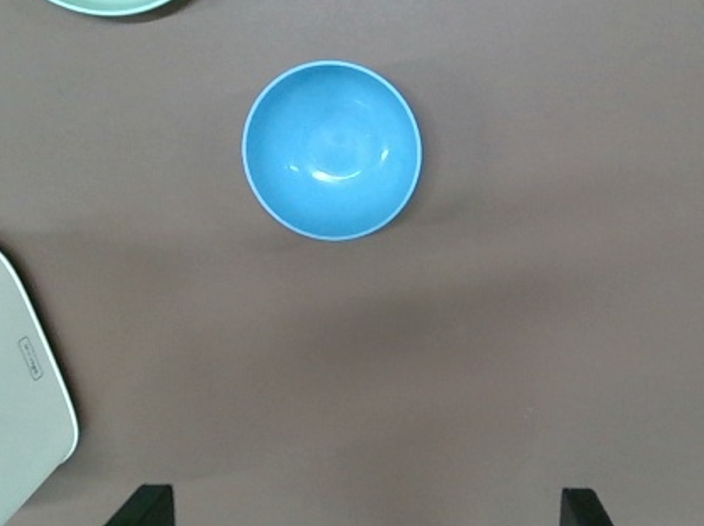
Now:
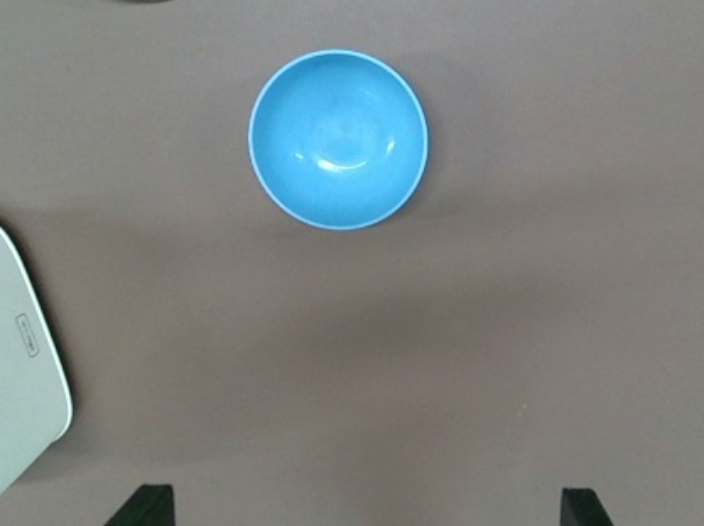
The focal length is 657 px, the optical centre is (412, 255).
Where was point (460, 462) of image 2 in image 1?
[468, 467]
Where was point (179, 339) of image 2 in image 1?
[182, 356]
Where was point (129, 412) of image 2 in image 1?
[135, 430]
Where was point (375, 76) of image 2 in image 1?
[366, 86]
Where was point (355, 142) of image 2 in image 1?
[349, 152]
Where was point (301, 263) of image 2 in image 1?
[300, 275]
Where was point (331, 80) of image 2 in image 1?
[323, 91]
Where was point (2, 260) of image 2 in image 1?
[2, 284]
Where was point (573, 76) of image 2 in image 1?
[564, 77]
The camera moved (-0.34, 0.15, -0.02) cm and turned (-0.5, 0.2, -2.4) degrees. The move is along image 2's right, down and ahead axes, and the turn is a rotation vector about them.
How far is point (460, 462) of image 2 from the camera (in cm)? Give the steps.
In image 1: (468, 467)
Lens distortion: small
With the camera's turn undone = (468, 467) rotated by (0.5, -0.2, 2.4) degrees = (457, 463)
Shift in x = 457 - 460 = -3 px, too small to triangulate
Estimated depth ≈ 62.9 cm
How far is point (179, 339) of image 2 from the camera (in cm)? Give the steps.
In image 1: (182, 356)
Lens distortion: small
With the camera's turn undone = (182, 356) rotated by (0.5, -0.2, 2.4) degrees = (176, 341)
Shift in x = 176 - 179 = -3 px, too small to triangulate
Estimated depth ≈ 59.1 cm
